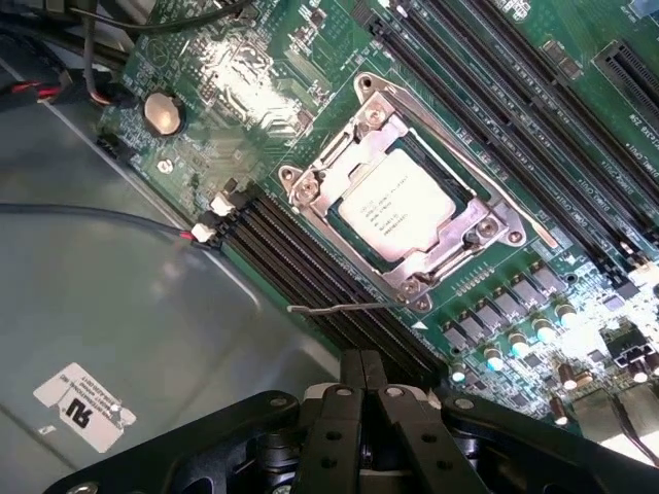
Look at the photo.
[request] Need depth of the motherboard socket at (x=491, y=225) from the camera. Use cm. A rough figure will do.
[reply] 18
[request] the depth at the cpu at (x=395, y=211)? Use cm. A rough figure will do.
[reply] 19
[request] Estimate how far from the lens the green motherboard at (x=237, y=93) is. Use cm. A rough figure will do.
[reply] 19
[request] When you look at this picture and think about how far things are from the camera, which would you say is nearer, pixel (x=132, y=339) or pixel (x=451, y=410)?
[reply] pixel (x=451, y=410)
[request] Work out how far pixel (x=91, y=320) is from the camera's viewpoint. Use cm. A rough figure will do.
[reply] 16
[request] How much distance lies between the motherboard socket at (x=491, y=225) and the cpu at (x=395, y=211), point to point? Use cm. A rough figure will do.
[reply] 4
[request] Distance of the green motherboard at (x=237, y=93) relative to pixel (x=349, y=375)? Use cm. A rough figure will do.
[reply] 14
